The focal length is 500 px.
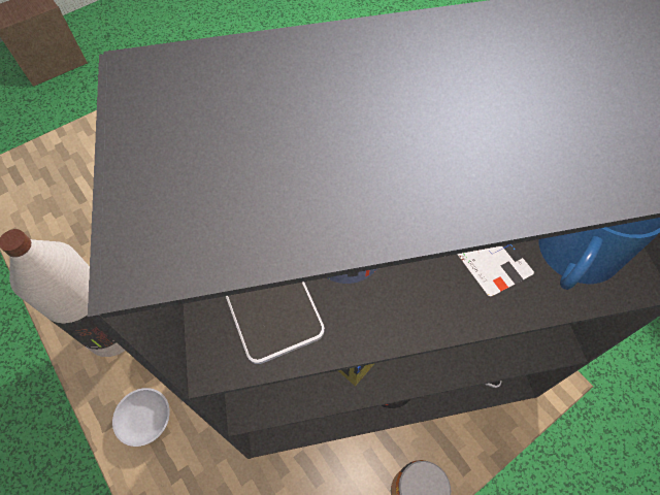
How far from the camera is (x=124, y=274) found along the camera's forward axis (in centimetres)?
27.5

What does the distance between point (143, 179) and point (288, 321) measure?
0.646 ft

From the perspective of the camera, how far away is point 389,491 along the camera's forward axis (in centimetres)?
73.6

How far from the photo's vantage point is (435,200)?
29.9 cm

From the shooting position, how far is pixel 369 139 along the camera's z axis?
1.059ft

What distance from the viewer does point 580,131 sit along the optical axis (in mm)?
325

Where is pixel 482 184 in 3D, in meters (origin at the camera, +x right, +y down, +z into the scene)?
(0.093, -0.039, 0.305)

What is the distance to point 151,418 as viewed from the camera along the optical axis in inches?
30.93

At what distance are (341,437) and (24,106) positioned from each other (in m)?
2.221

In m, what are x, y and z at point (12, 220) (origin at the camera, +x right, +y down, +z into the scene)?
(-0.619, -0.053, 0.977)

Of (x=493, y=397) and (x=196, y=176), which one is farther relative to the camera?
(x=493, y=397)

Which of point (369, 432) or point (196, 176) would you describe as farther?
point (369, 432)

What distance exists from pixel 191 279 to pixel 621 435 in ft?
5.529

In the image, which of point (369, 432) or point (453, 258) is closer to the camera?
point (453, 258)

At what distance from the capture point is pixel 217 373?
43.8cm

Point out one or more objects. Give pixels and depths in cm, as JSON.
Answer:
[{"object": "bowl", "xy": [140, 417], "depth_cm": 78.7}, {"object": "bottle", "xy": [56, 287], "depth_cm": 63.8}]

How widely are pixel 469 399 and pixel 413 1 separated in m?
2.369

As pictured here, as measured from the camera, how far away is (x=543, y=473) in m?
1.482
